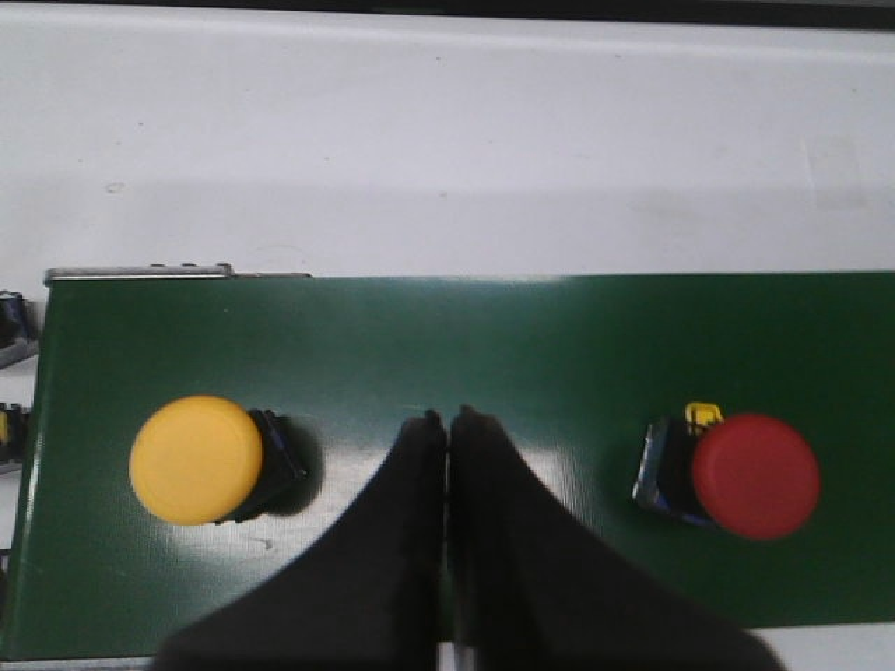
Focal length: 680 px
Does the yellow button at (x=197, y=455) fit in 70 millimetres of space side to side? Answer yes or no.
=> yes
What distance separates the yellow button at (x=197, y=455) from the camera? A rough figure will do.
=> 206 millimetres
